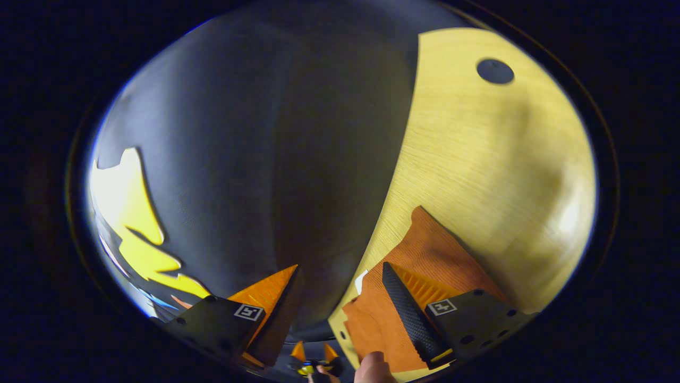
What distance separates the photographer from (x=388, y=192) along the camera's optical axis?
294 mm

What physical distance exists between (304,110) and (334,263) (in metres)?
0.32

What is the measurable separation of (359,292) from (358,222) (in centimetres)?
21.6

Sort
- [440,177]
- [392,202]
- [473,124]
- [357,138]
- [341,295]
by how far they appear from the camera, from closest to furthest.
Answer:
[473,124], [440,177], [357,138], [392,202], [341,295]

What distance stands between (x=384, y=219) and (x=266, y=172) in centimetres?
21.6

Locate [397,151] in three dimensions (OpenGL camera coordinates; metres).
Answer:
(0.094, 0.084, -0.267)

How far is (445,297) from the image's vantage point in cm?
7.2

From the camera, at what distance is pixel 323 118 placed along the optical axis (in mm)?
193

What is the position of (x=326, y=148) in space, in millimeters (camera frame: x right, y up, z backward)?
(-19, 69, -215)

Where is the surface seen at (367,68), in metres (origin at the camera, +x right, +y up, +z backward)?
(0.038, 0.202, -0.175)

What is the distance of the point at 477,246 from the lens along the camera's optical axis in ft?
0.42

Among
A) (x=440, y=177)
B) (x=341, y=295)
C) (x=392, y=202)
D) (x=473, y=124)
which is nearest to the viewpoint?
(x=473, y=124)

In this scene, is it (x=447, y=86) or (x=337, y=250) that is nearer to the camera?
(x=447, y=86)

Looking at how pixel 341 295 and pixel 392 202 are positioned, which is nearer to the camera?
pixel 392 202

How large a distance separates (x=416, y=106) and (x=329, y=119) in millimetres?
147

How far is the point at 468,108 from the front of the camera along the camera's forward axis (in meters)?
0.13

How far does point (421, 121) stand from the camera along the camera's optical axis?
21.5 cm

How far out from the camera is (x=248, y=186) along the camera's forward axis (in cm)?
19.1

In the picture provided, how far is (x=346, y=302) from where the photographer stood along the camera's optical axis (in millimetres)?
420

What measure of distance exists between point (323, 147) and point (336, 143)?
0.060 feet

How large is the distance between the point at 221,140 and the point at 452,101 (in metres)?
0.29

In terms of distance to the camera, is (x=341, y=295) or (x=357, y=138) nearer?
(x=357, y=138)

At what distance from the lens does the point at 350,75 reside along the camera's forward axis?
6.82 inches
